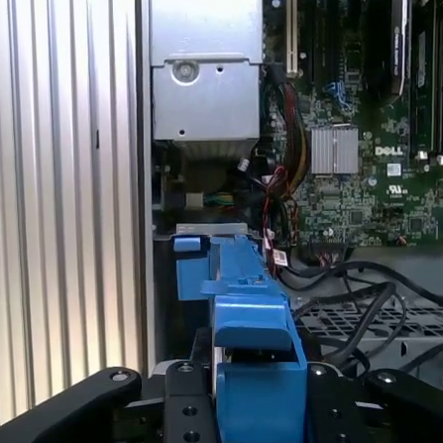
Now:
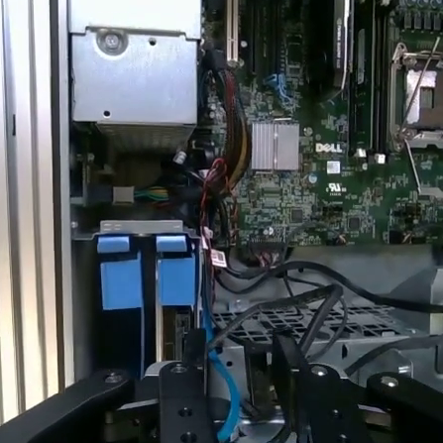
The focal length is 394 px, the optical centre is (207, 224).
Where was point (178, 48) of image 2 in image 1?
[243, 72]
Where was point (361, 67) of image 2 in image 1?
[422, 70]
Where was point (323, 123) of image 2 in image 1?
[383, 127]
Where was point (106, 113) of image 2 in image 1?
[181, 132]
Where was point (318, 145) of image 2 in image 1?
[378, 148]
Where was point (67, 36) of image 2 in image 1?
[149, 69]
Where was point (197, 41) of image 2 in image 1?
[259, 65]
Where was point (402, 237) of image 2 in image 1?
out of view
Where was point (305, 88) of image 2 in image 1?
[364, 94]
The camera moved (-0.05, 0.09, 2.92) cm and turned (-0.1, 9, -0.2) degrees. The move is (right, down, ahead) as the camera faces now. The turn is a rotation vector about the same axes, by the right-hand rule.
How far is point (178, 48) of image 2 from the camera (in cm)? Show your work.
In image 1: (243, 72)
Lens distortion: small
With the camera's turn undone = (243, 72) rotated by (0.1, -9, 0.2) degrees = (182, 72)
Parallax in y = 72 - 48 = 24 px
Pixels from centre = 72 - 224 = -152 px
Depth = (focal length × move down - pixels from centre × move ahead) / parallax = (394 × 0.09 - (-152) × 2.92) / 24 = (35.46 - (-443.84)) / 24 = 479.3 / 24 = 20.0 cm
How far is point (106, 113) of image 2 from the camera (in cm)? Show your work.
In image 1: (181, 132)
Lens distortion: small
With the camera's turn undone = (181, 132) rotated by (0.1, -9, 0.2) degrees = (118, 129)
Parallax in y = 129 - 113 = 16 px
Pixels from centre = 129 - 224 = -95 px
Depth = (focal length × move down - pixels from centre × move ahead) / parallax = (394 × 0.09 - (-95) × 2.92) / 16 = (35.46 - (-277.4)) / 16 = 312.86 / 16 = 19.6 cm
